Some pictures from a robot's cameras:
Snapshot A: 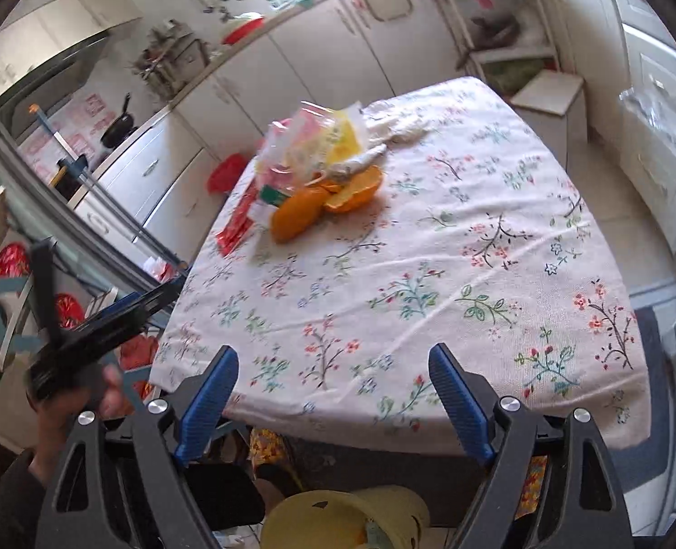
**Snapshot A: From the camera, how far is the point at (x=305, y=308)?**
238 mm

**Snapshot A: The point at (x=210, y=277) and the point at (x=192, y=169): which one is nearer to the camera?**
the point at (x=210, y=277)

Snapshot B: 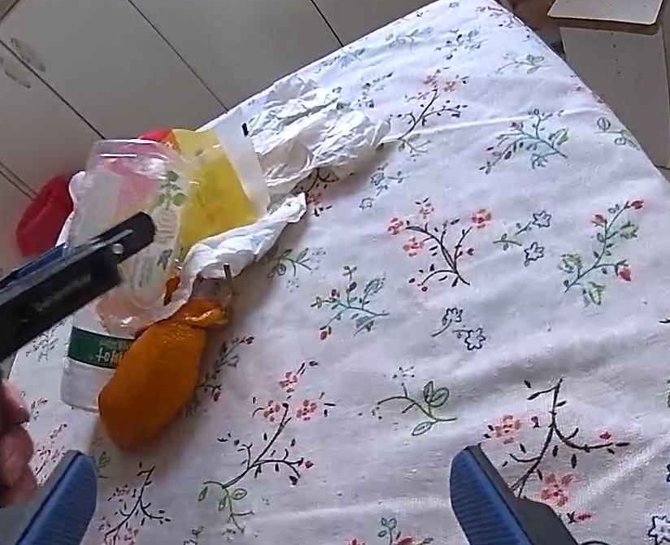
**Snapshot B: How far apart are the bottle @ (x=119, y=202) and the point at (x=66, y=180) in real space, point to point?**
1345 mm

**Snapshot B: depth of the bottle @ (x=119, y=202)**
262 mm

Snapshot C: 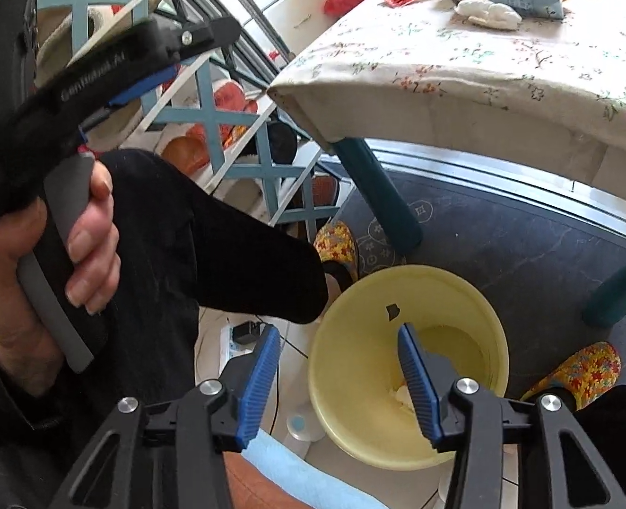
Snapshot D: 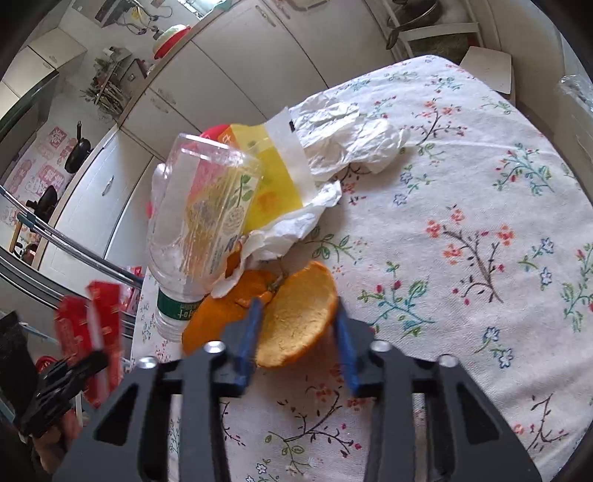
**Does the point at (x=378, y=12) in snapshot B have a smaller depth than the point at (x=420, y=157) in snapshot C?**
nope

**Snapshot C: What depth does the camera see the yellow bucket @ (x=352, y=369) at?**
383 mm

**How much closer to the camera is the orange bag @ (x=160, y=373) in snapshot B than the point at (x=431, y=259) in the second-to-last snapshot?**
305 mm

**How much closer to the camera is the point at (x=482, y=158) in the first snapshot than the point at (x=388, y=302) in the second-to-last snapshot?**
137 mm

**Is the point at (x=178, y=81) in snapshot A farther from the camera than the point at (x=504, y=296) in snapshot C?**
yep

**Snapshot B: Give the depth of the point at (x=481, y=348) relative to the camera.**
189 mm

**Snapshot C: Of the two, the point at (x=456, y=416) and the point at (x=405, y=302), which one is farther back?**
the point at (x=405, y=302)

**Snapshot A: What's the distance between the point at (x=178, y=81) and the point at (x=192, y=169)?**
795 mm

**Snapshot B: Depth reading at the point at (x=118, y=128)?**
1342 mm

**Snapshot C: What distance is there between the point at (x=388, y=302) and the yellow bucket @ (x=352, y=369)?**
108 mm

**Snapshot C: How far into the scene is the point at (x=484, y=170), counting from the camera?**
563 mm

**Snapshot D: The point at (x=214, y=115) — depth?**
1036 mm

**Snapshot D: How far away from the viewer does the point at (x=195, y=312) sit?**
150 mm

